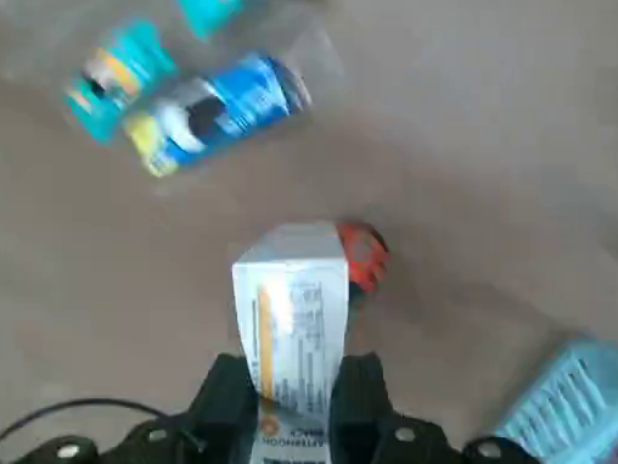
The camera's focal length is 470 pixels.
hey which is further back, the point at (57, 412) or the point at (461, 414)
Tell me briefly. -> Probably the point at (57, 412).
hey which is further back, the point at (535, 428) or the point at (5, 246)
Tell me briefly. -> Probably the point at (5, 246).
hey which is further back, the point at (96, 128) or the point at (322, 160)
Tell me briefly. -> Probably the point at (322, 160).
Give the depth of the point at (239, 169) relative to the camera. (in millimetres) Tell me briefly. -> Close to 601 mm.
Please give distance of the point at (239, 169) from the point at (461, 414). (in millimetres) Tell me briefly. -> Somewhere around 448 mm.
